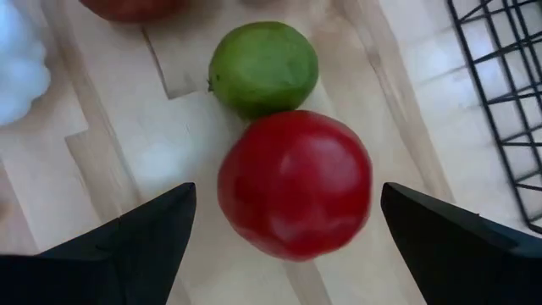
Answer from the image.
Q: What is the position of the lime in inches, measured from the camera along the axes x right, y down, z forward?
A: (-0.1, -1.4, 4.7)
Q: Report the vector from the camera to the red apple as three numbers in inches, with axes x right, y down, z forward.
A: (0.4, 0.5, 3.9)
